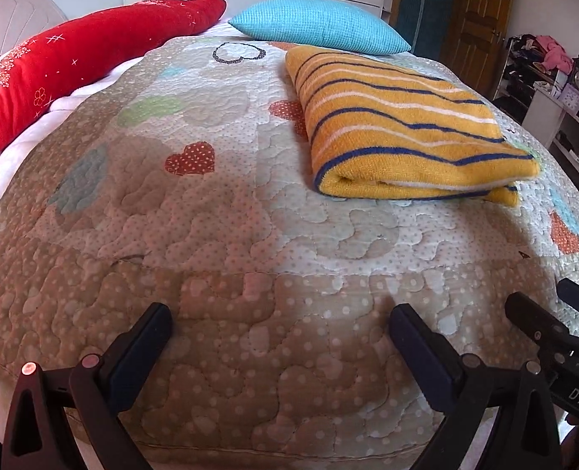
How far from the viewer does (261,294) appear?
0.12m

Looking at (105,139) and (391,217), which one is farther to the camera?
(105,139)

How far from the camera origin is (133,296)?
0.11 m

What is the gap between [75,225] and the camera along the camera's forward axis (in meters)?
0.13

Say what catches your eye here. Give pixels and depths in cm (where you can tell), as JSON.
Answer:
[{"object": "turquoise pillow", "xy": [318, 25], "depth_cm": 44.9}, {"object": "quilted bed cover", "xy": [209, 241], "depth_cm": 13.5}, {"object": "long red bolster", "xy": [74, 61]}]

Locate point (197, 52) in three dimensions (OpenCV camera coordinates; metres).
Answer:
(-0.183, -0.371, 0.403)

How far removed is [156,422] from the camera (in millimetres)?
73

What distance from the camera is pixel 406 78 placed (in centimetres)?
19.3

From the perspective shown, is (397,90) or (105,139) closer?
(397,90)

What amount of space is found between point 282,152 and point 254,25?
0.48 m

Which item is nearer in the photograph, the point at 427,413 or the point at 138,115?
the point at 427,413

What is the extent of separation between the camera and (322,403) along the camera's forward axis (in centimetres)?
8.6

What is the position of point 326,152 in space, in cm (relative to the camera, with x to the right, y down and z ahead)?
(2.3, -4.9, 14.9)

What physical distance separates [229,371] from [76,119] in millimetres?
350

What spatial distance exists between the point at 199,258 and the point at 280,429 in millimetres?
91

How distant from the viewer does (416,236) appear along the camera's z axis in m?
0.15

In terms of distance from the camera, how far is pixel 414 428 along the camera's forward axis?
78 millimetres
